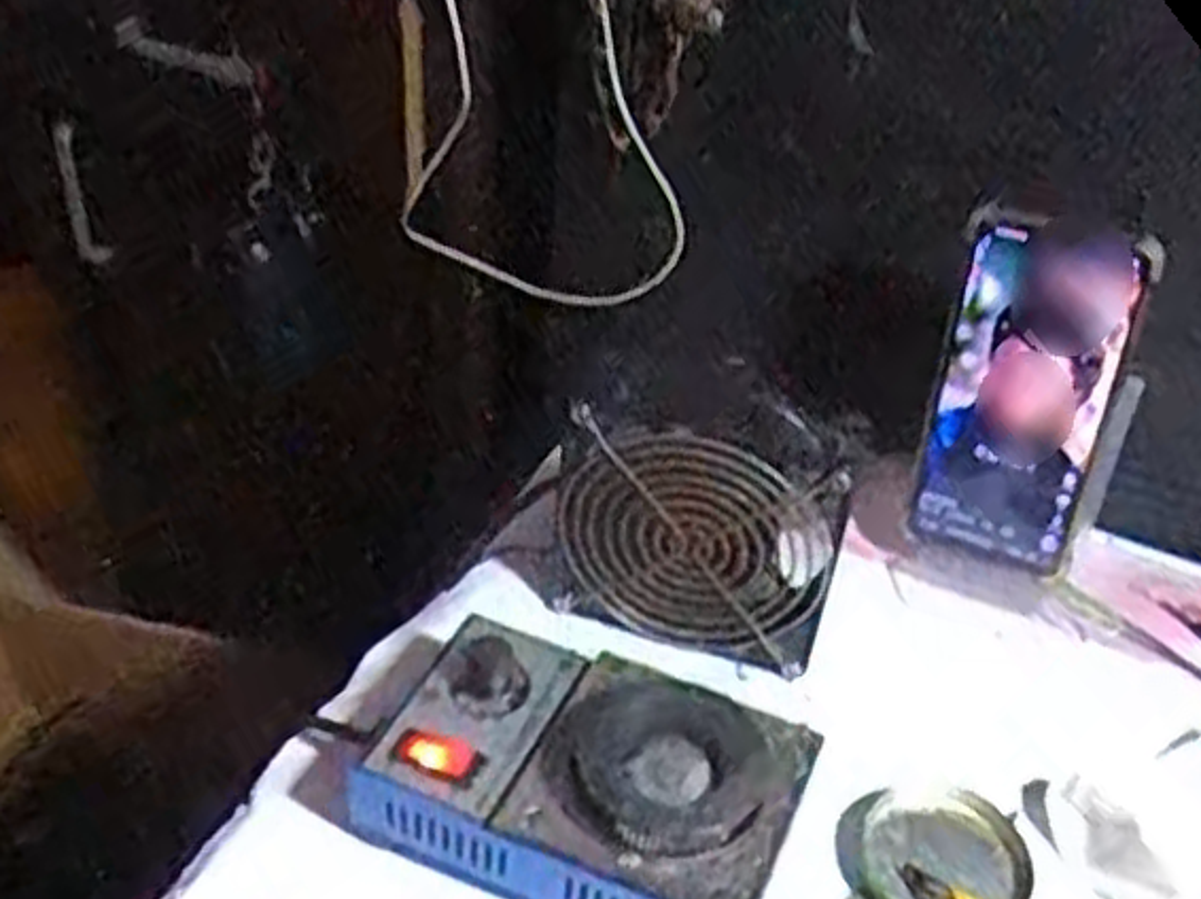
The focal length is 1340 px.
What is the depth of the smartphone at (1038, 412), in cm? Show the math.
Edges: (1070, 218), (985, 558)
Real size parallel to the image plane ≈ 15.4 cm
Apparent size = sqrt((1070 - 985)^2 + (558 - 218)^2) = 350 px
Depth = focal length * real size / apparent size = 1340 * 15.4 / 350 = 59.0 cm
